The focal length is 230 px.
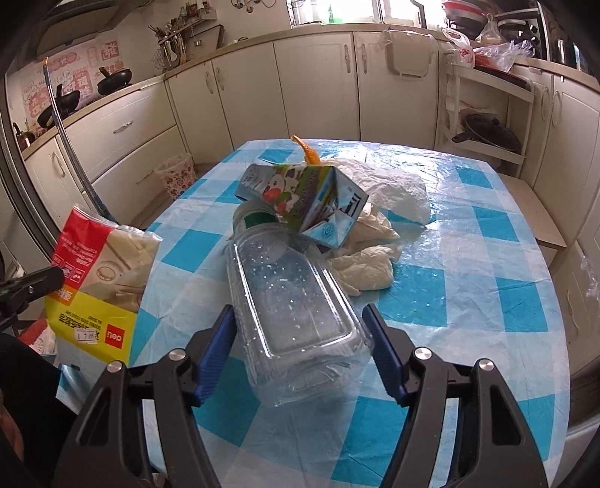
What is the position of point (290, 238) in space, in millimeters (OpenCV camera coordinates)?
(-6, -8, 139)

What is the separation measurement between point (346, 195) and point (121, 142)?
1304 millimetres

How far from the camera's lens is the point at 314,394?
107 millimetres

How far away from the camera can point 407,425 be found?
0.045 m

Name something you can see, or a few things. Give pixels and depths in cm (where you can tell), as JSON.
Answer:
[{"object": "bottle", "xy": [293, 297], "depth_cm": 10.8}, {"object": "carton", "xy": [300, 195], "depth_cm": 13.1}, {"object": "peel", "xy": [308, 152], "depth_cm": 18.8}, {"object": "packet", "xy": [99, 278]}]

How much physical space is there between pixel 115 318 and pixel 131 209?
4.011 feet

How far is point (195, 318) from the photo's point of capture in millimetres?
167

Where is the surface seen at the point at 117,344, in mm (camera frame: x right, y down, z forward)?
(-129, 66, 114)

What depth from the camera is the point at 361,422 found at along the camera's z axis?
102 mm

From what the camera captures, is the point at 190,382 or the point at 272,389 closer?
the point at 190,382

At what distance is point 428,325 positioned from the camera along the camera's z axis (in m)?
0.138

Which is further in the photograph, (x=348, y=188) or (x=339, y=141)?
(x=339, y=141)

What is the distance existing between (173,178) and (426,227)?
3.827 ft

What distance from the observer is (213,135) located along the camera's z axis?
119.9 cm

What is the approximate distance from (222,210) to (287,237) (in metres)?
0.166

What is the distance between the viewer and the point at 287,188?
0.459 feet

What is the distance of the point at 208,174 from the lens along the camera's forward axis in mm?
357

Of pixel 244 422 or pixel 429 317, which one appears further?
pixel 429 317
